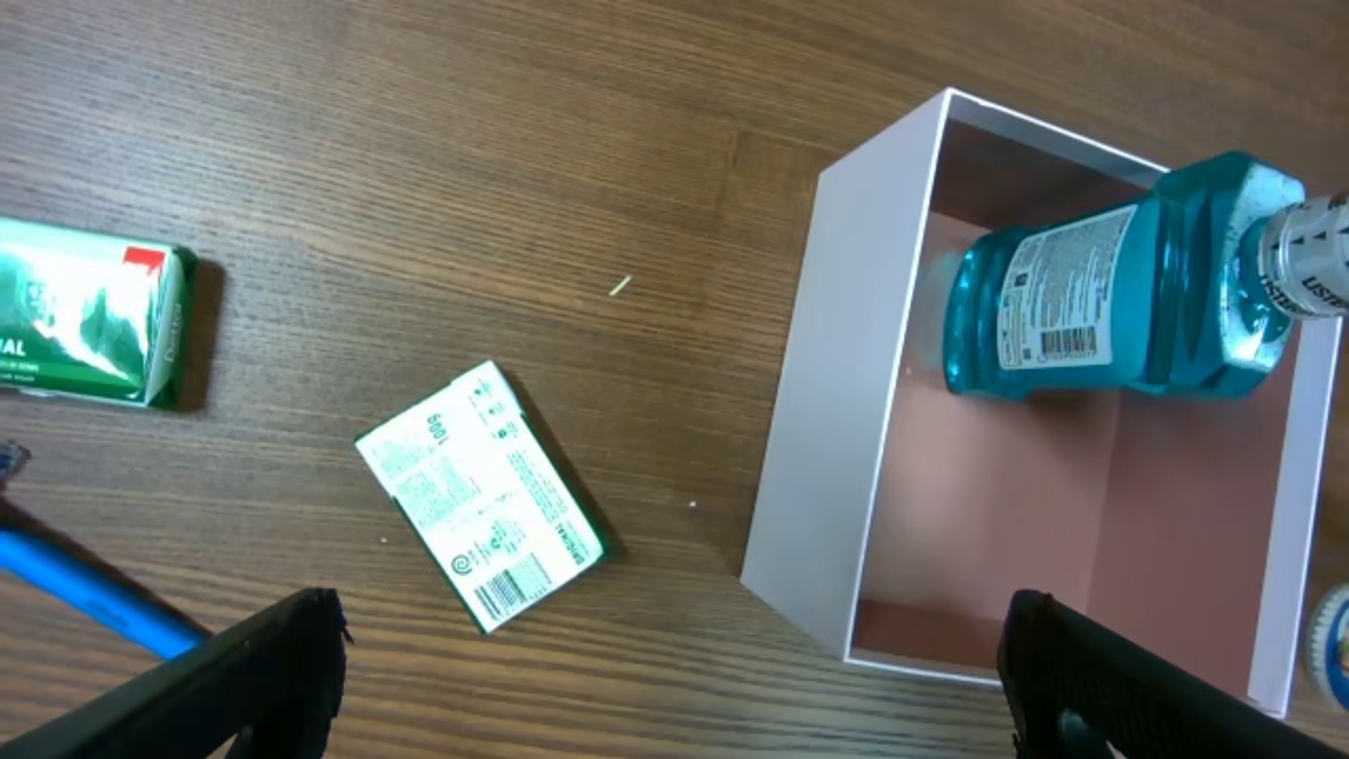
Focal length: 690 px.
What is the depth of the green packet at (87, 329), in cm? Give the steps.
Real size ≈ 5.2 cm
Edge pixels: (79, 394), (99, 235)
Size in pixels = √((99 - 79)² + (394 - 235)²) = 160 px
Depth = focal length × real size / size in pixels = 690 × 5.2 / 160 = 22.4 cm
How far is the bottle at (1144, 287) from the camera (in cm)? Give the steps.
Real size ≈ 6.7 cm
Edge pixels: (1144, 195), (1146, 391)
Size in pixels = √((1146 - 1144)² + (391 - 195)²) = 196 px
Depth = focal length × real size / size in pixels = 690 × 6.7 / 196 = 23.6 cm
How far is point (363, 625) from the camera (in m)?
0.26
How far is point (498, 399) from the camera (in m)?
0.25
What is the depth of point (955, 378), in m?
0.32
